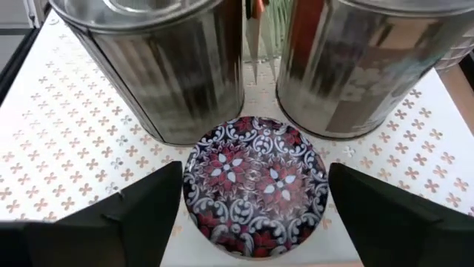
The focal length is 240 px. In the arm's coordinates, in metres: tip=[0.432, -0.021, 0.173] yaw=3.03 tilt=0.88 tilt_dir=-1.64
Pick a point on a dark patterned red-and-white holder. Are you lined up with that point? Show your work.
Dark patterned red-and-white holder: at (255, 184)
Spot straight below the gripper: (258, 174)
Error right in the picture ≈ -0.003 m
Error up in the picture ≈ -0.009 m
Picture right, in the arm's axes = (cos(yaw), sin(yaw)) = (cos(3.03), sin(3.03)) = (-0.994, 0.111)
Picture up, in the arm's axes = (-sin(yaw), cos(yaw)) = (-0.111, -0.994)
Move = error right · picture right + error up · picture up = -0.003 · (-0.994, 0.111) + (-0.009) · (-0.111, -0.994) = (0.004, 0.009) m
Target = tip + move = (0.432, -0.021) + (0.004, 0.009) = (0.436, -0.012) m
Distance to move = √(0.004² + 0.009²) = 0.010 m
Lined up (within 0.02 m)? 0.010 < 0.02, so yes
